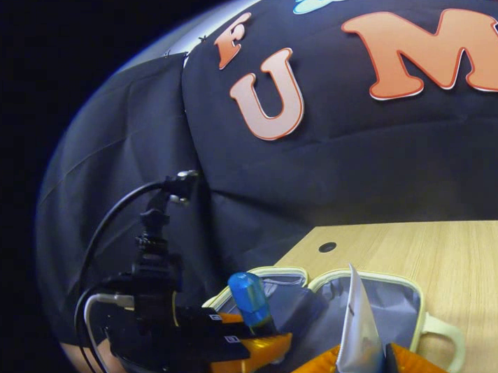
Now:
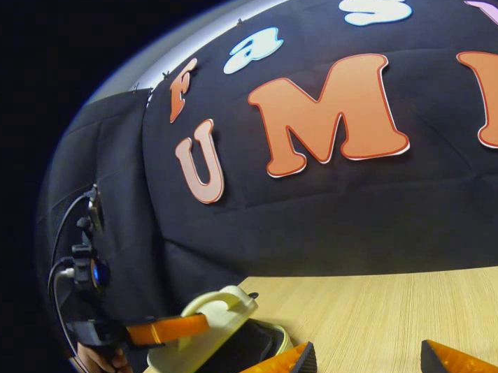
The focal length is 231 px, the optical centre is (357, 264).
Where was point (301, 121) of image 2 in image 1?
[416, 48]
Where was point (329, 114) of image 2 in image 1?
[450, 47]
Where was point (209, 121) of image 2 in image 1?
[286, 49]
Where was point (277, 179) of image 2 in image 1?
[381, 103]
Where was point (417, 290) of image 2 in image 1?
out of view
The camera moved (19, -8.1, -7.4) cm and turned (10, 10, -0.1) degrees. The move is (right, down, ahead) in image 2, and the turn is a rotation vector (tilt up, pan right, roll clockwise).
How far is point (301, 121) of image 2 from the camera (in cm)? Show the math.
Same point in image 1: (416, 48)
Lens distortion: too large to triangulate
Depth by eye ~ 41.2 cm
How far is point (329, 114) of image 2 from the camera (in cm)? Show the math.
Same point in image 1: (450, 47)
Lens distortion: too large to triangulate
Depth by eye ~ 39.3 cm
